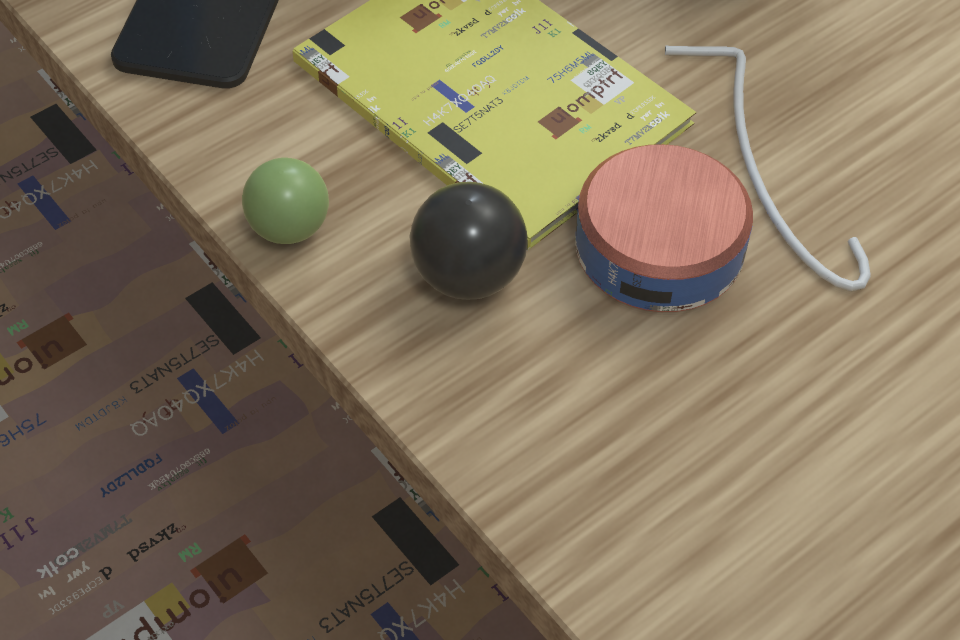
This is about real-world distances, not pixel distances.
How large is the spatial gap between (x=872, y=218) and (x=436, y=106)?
0.768 ft

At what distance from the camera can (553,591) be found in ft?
2.179

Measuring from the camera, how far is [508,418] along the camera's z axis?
2.347 ft

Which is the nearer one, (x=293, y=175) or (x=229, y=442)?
(x=293, y=175)

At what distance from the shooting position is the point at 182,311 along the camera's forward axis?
165.5 cm

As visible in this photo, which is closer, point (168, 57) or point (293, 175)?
point (293, 175)

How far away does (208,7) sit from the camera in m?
0.863

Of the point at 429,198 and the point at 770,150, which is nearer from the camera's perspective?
the point at 429,198

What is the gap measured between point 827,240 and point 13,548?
982 mm

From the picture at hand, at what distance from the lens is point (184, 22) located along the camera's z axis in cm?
85.6

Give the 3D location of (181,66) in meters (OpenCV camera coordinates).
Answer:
(-0.162, -0.138, 0.836)

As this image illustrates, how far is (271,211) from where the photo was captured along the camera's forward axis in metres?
0.743

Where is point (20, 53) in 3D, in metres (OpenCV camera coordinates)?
(-0.561, -0.326, 1.881)

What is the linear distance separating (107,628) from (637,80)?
0.857 metres

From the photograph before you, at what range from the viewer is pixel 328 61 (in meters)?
0.837

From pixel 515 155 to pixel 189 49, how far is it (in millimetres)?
194

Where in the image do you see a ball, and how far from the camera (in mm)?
(468, 240), 712 mm

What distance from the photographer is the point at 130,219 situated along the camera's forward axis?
1.729 metres
